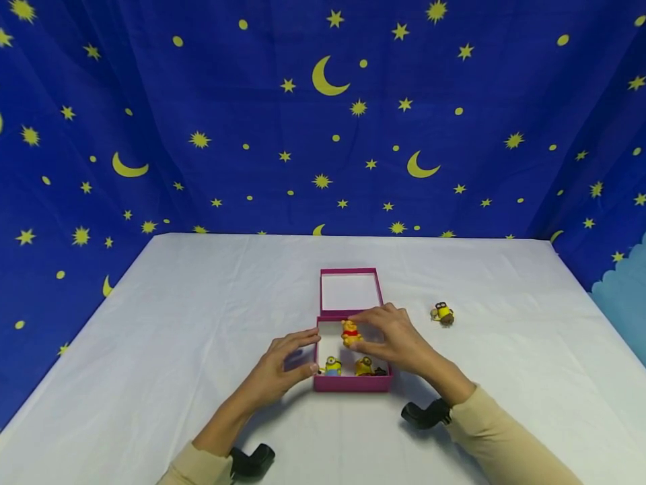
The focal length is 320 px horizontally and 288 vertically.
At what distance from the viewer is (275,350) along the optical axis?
0.463m

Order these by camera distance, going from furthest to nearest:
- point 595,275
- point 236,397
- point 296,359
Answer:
point 595,275
point 296,359
point 236,397

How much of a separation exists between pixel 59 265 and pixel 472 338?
726 millimetres

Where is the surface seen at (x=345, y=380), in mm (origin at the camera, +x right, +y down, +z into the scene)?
(35, 242, 500)

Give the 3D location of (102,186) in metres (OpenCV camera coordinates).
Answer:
(-0.447, -0.125, 0.651)

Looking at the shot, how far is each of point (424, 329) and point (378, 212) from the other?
322 mm

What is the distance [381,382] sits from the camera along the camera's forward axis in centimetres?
50.2

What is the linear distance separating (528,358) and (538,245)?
37.2cm

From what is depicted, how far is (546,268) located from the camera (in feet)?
2.343

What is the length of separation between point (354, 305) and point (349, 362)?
0.425ft

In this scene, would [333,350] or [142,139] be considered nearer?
[333,350]

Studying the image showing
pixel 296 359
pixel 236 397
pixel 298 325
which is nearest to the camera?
pixel 236 397

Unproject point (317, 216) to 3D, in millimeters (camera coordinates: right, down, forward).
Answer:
(-14, -72, 795)

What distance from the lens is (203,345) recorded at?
58.0 centimetres

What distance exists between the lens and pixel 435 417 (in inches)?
16.59

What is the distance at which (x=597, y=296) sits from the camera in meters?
0.651

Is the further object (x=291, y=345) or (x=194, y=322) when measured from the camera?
(x=194, y=322)

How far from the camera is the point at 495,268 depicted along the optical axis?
71.6 cm

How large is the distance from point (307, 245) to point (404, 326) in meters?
0.397

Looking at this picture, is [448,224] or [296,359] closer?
[296,359]

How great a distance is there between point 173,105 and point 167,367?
52.2 cm

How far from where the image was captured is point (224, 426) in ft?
1.284

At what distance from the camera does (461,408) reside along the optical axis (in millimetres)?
388
